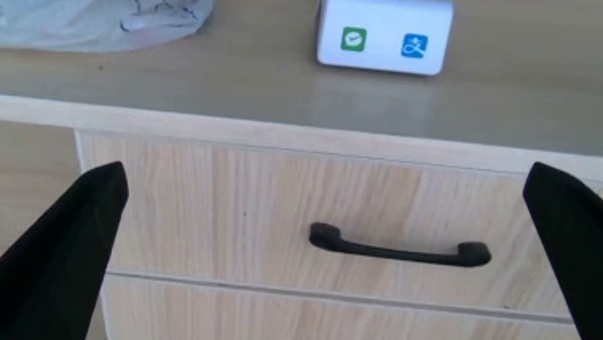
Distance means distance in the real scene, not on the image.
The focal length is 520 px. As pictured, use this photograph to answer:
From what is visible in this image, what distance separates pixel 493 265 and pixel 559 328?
97mm

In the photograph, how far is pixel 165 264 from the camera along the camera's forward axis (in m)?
0.394

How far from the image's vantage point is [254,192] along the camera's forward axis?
1.152ft

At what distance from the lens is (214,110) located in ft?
1.057

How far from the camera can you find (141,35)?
0.381m

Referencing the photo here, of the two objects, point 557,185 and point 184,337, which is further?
point 184,337

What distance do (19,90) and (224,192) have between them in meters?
0.141

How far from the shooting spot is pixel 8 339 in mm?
74

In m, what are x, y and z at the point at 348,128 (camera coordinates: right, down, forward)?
(0.029, -0.024, 0.321)

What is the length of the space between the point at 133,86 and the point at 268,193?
112mm

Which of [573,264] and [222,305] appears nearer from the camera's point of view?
[573,264]

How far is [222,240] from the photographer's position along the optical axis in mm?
377

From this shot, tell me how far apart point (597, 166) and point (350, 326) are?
0.719ft

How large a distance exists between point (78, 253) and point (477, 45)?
45.1 centimetres

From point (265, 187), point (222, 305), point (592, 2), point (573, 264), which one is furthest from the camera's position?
point (592, 2)

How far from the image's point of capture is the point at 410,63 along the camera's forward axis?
0.391 meters

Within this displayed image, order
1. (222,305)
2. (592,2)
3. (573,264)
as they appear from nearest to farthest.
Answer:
(573,264), (222,305), (592,2)

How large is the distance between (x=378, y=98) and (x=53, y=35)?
0.216 metres

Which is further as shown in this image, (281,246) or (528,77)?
(528,77)

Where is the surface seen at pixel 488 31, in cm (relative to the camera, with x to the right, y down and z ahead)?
(18.3, -13.4, 51.9)

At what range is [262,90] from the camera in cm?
35.3

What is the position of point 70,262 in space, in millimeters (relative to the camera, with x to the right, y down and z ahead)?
(-42, 17, 94)

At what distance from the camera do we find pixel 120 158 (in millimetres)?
337
